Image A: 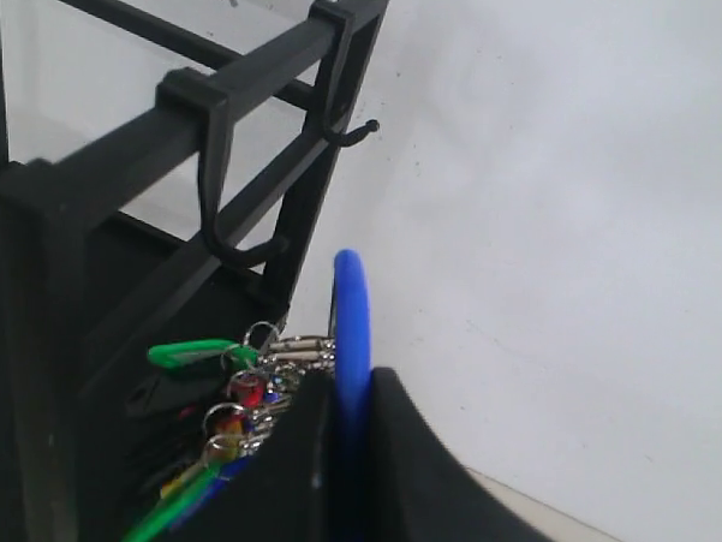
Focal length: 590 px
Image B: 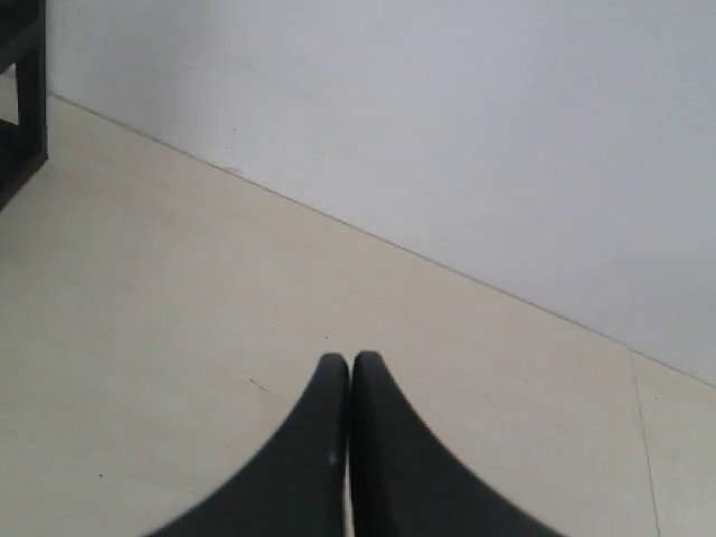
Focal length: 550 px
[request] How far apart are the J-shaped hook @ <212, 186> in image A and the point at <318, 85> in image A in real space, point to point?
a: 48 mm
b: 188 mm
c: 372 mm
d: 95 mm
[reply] d
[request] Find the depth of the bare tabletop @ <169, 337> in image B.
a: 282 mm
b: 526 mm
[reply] b
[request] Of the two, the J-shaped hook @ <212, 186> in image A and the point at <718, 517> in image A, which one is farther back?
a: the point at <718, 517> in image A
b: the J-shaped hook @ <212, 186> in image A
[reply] a
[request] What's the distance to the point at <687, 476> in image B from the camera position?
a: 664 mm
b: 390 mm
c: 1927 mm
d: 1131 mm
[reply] a
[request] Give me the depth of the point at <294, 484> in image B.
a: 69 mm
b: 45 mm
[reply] a
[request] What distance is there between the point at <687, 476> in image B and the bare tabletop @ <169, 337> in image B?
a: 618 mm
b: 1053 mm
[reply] a
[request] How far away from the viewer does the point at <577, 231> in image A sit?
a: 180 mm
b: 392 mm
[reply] b
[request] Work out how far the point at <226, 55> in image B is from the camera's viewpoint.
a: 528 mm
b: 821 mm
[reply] a
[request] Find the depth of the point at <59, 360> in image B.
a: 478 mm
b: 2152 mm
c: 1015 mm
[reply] a
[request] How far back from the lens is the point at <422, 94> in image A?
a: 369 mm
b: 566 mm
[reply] a
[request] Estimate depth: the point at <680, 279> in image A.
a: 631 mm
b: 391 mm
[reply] b
